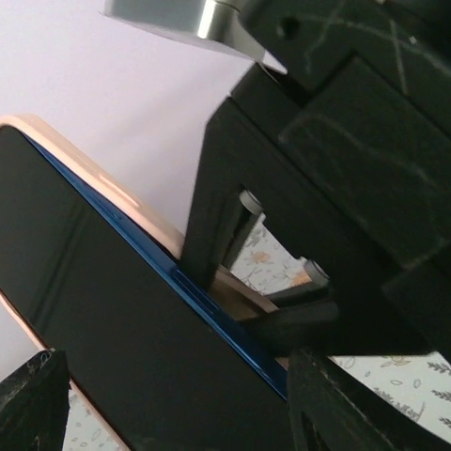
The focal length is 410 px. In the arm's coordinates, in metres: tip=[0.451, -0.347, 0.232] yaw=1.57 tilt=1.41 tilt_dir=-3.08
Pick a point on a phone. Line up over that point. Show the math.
Phone: pixel (179, 382)
Going straight down, the gripper lands at: (223, 437)
Error right in the image ~ -0.009 m
Error up in the image ~ 0.014 m
Image right, in the arm's axes = (cos(yaw), sin(yaw)) = (cos(1.57), sin(1.57)) = (0.001, 1.000)
Image up, in the arm's axes = (-sin(yaw), cos(yaw)) = (-1.000, 0.001)
Move = error right * image right + error up * image up = -0.009 * (0.001, 1.000) + 0.014 * (-1.000, 0.001) = (-0.014, -0.009) m
Goal = tip + move = (0.451, -0.347) + (-0.014, -0.009) = (0.437, -0.356) m
Distance to move = sqrt((-0.014)**2 + (-0.009)**2) = 0.017 m
Lined up before the move (within 0.02 m)? 0.017 < 0.02, so yes
